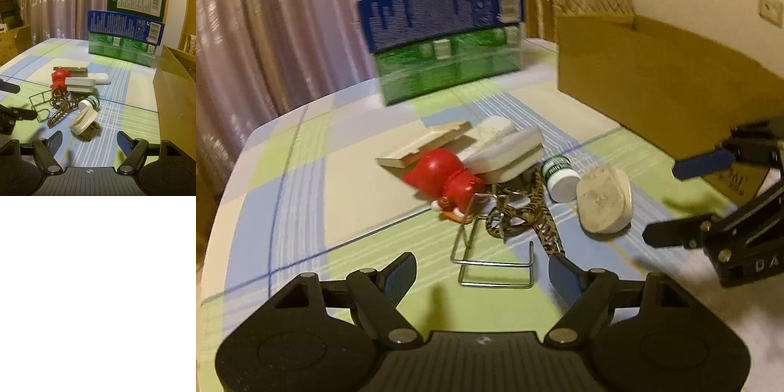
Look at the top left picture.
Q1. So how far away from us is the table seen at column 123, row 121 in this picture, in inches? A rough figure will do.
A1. The table seen at column 123, row 121 sits about 9 in away.

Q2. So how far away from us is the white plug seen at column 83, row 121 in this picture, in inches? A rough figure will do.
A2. The white plug seen at column 83, row 121 sits about 7 in away.

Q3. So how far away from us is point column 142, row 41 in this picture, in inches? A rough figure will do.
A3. Point column 142, row 41 sits about 16 in away.

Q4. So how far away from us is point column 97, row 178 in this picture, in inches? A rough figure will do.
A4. Point column 97, row 178 sits about 2 in away.

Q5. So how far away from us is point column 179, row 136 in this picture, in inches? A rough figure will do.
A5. Point column 179, row 136 sits about 6 in away.

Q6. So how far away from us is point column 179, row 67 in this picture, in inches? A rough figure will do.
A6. Point column 179, row 67 sits about 7 in away.

